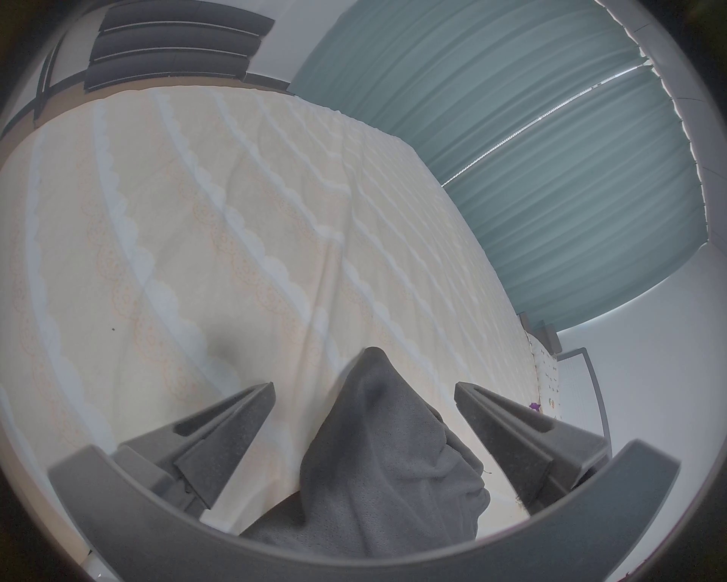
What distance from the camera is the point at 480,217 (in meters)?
1.276

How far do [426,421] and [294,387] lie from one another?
0.115m

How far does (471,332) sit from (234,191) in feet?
1.460

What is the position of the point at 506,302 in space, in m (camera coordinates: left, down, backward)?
(-0.806, 0.065, -0.947)

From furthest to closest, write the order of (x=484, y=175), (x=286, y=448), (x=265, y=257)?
1. (x=484, y=175)
2. (x=265, y=257)
3. (x=286, y=448)

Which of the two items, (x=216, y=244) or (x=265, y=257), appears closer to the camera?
(x=216, y=244)

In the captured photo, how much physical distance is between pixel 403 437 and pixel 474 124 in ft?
5.358

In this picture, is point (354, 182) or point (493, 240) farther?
point (493, 240)

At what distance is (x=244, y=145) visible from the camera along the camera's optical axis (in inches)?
6.48

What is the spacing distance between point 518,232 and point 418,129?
3.467 feet

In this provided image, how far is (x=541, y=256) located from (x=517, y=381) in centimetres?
119.1

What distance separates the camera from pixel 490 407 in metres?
0.062

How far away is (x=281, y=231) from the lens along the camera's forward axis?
0.159 m

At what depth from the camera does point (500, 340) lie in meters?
0.545

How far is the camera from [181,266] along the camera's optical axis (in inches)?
3.77

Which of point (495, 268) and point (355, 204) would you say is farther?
point (495, 268)

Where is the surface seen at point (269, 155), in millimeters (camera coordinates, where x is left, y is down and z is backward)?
(106, -154, -184)

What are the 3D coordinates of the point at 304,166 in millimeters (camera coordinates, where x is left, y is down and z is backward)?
(73, -158, -218)

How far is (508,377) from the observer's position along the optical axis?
0.481 m

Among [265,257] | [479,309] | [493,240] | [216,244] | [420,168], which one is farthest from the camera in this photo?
[493,240]

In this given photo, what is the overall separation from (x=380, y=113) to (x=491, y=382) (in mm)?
1753

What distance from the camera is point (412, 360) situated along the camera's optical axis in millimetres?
209

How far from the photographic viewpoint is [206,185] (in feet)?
0.406
